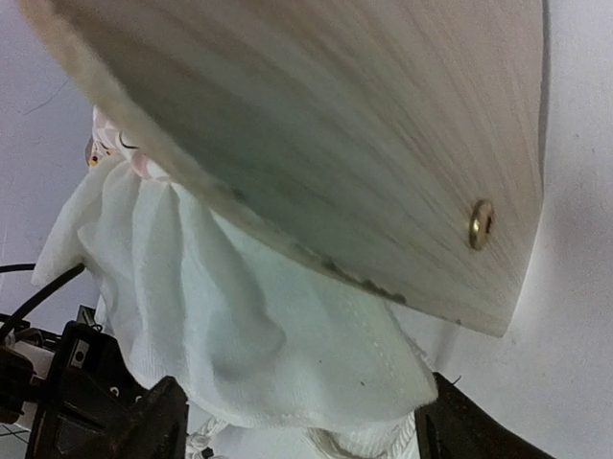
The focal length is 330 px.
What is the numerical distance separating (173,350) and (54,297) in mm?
681

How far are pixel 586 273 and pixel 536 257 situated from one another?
0.028 meters

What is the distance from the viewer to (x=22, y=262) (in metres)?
0.505

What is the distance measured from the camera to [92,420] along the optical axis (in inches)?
4.68

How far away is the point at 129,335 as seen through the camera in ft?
0.414

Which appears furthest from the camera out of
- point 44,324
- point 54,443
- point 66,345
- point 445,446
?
point 44,324

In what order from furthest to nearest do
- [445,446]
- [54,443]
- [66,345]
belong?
[66,345], [54,443], [445,446]

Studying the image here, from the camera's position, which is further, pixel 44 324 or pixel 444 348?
pixel 44 324

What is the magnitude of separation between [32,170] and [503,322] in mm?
773

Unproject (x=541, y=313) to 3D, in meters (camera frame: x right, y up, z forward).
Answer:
(0.110, -0.039, 0.124)

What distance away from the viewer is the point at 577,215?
0.408 ft

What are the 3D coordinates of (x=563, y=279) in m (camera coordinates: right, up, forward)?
(0.121, -0.023, 0.122)

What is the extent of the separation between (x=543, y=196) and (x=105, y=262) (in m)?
0.218

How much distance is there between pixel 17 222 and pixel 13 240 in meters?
0.037

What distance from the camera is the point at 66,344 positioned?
0.487 ft

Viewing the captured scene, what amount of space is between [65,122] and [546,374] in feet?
2.660

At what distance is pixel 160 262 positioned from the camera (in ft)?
0.375

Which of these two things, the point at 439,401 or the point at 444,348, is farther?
the point at 444,348

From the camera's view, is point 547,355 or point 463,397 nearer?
point 463,397

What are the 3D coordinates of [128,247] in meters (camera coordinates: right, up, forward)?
(-0.076, -0.008, 0.126)

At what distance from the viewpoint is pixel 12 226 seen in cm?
48.6

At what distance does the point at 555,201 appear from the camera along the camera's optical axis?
0.135 meters

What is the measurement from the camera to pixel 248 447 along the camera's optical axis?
21.1 cm
